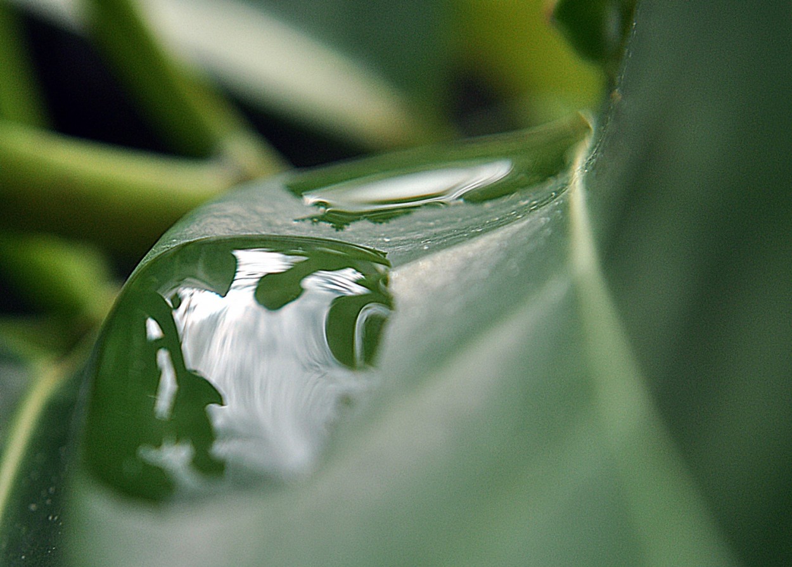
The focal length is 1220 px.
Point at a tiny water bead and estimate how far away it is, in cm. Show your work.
Location: (232, 363)
Opposite edges: (87, 460), (386, 260)
Apparent size = sqrt((386 - 87)**2 + (460 - 260)**2) = 360 px
Physical size ~ 1.2 cm
Distance = focal length * physical size / apparent size = 1220 * 1.2 / 360 = 4.1 cm
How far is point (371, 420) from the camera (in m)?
0.04
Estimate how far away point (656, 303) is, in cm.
4.4
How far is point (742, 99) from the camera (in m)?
0.04
